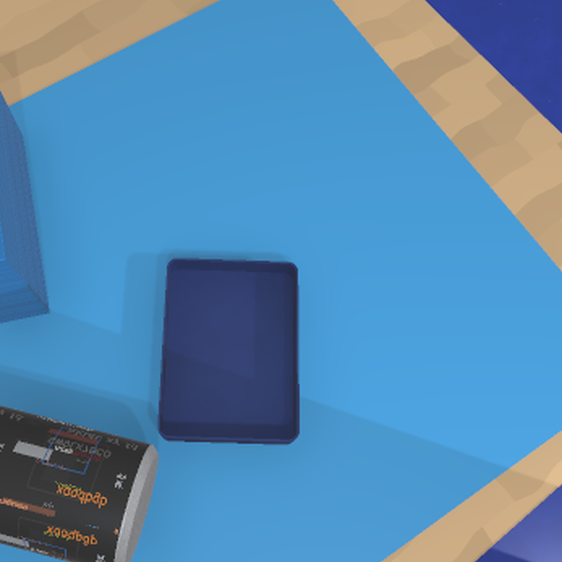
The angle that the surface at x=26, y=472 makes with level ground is 7°.
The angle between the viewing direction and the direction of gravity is 21°.
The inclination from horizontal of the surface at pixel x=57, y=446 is 37°.
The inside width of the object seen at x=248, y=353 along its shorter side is 0.09 meters.
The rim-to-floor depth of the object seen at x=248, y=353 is 0.02 meters.
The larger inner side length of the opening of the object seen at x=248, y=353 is 0.12 meters.
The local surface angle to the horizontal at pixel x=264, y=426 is 0°.
